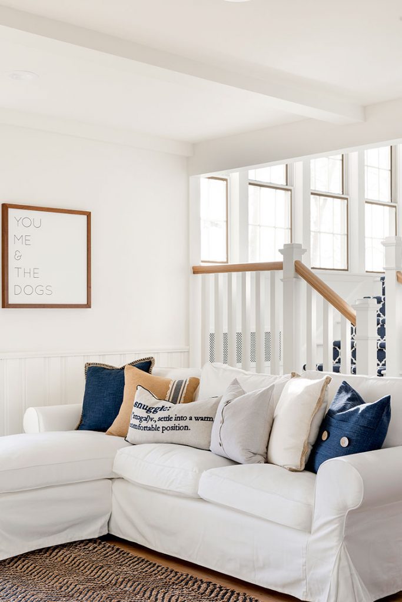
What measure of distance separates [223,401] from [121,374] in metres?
1.04

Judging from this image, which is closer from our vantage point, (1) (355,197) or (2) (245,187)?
(2) (245,187)

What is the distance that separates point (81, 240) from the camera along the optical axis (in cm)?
525

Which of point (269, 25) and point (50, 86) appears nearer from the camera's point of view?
point (269, 25)

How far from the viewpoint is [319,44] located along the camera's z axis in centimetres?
361

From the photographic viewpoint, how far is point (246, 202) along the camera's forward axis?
6.45 m

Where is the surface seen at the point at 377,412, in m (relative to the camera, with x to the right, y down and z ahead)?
(0.74, 0.47, 3.01)

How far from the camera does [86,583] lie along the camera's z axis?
122 inches

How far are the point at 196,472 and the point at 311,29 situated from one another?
7.03 feet

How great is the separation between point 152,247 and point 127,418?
1.90 metres

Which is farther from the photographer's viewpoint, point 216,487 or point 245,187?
point 245,187

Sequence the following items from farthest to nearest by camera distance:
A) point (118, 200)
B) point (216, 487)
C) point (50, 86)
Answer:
1. point (118, 200)
2. point (50, 86)
3. point (216, 487)

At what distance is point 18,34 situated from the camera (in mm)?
3271

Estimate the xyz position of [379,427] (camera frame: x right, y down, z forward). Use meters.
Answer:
(0.74, 0.53, 3.02)

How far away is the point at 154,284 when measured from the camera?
225 inches

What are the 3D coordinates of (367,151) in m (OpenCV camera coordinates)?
(1.80, -1.62, 7.82)

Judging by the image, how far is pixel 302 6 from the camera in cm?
316

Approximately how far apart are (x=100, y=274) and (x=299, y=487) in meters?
2.88

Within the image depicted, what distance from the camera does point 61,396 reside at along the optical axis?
5145mm

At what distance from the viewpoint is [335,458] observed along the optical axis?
111 inches

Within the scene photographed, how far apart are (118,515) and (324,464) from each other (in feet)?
4.54

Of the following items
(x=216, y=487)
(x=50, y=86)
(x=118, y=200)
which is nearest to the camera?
(x=216, y=487)

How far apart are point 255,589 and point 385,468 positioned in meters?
0.81
